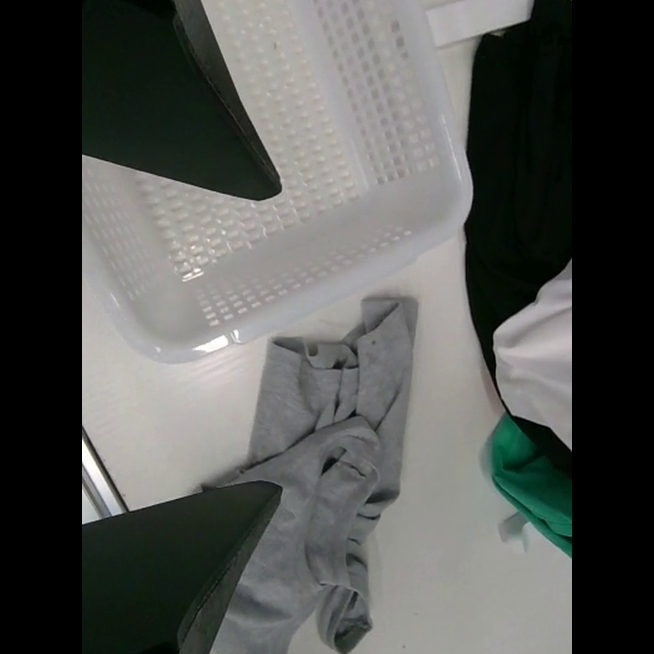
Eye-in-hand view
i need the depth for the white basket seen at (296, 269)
Maybe 37 centimeters.
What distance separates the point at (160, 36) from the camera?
Somewhere near 7 centimeters.
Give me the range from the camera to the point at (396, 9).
The camera is 33 centimeters from the point at (396, 9).
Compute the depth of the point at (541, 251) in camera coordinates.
The depth is 49 centimeters.
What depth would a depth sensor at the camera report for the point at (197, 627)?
Close to 8 centimeters.
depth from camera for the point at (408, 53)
It's about 34 centimeters away.
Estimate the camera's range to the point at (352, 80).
About 39 centimeters.
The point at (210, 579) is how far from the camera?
Its depth is about 9 centimeters.
